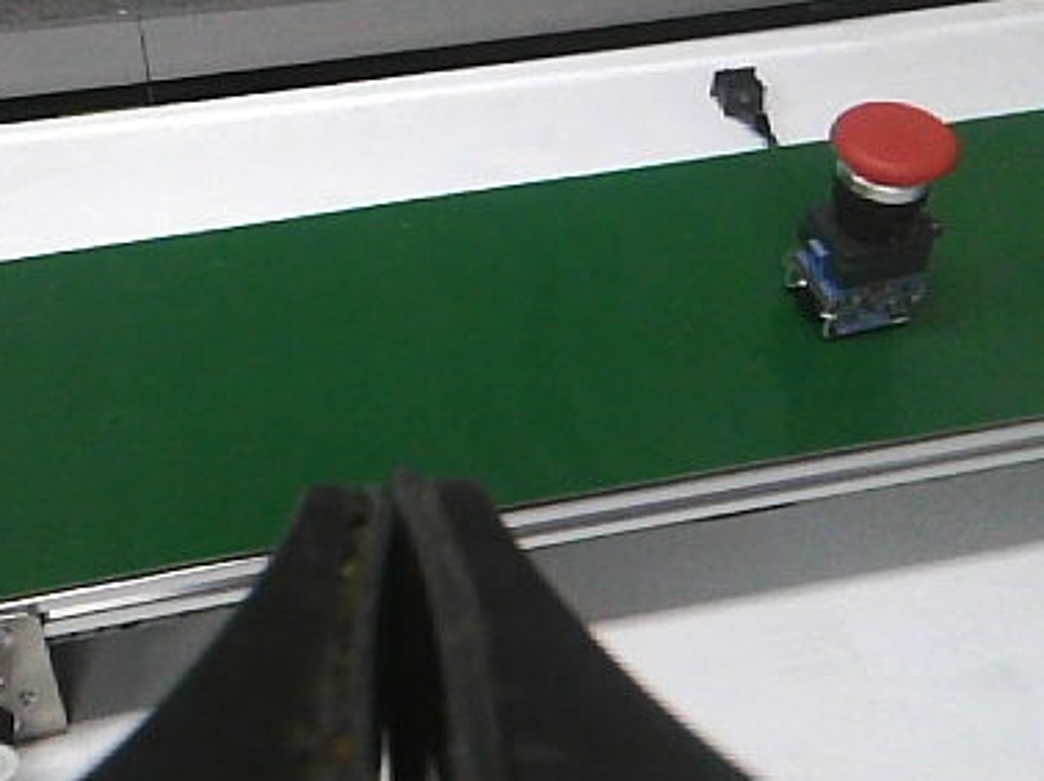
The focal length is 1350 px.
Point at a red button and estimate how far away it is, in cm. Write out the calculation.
Position in the image: (899, 144)
Edges: (835, 144), (957, 144)
Size in the image = 957 − 835 = 122 px
Real size ≈ 3.6 cm
Depth = focal length × real size ÷ size in the image = 1350 × 3.6 ÷ 122 = 39.8 cm
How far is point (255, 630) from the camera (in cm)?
9.0
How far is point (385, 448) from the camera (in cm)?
43.0
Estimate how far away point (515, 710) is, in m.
0.08
